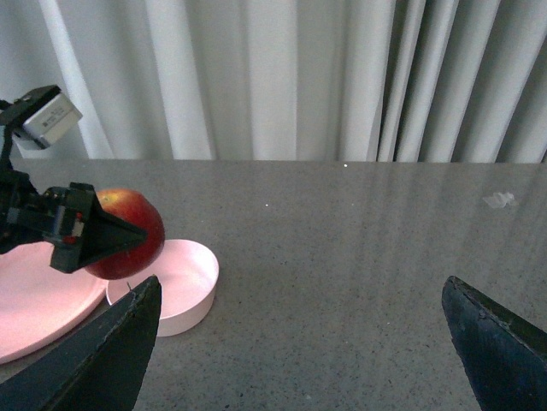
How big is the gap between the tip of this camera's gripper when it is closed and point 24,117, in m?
0.230

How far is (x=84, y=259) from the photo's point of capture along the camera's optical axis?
0.255 metres

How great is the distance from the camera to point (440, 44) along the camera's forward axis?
1.792 feet

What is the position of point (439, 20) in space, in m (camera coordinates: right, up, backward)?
(0.261, 0.297, -0.531)

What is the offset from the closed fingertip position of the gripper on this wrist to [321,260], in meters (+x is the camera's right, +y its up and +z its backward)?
(0.057, -0.046, -0.357)

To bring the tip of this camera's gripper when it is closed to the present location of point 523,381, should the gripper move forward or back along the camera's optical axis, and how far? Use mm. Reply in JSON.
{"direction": "back", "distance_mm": 28}

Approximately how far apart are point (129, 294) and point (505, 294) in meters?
0.455

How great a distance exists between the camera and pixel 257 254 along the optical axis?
467 mm

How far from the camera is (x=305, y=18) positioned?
55.5 centimetres

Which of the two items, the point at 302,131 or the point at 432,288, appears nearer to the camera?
the point at 432,288

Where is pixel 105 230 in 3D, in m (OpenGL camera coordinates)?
(-0.133, -0.017, -0.267)

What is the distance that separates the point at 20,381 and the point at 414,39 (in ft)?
2.105

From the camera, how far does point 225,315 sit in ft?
1.251

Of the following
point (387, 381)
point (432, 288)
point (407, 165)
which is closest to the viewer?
point (387, 381)

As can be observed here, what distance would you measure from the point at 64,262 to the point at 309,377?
0.235 meters

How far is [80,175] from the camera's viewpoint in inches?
26.09

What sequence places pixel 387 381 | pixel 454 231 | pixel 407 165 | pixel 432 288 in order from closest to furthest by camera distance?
1. pixel 387 381
2. pixel 432 288
3. pixel 454 231
4. pixel 407 165

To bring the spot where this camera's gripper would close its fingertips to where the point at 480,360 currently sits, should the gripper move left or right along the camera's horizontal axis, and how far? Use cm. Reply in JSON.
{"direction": "right", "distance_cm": 4.4}

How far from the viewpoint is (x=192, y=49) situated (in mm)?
610

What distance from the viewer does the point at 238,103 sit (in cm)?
66.5

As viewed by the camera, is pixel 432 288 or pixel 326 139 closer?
pixel 432 288

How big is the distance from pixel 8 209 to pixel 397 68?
58.5 centimetres

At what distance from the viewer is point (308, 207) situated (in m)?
0.565

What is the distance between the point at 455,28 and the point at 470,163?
0.914ft

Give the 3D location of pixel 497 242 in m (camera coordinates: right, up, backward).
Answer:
(0.326, -0.048, -0.490)

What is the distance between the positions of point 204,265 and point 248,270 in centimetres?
6.0
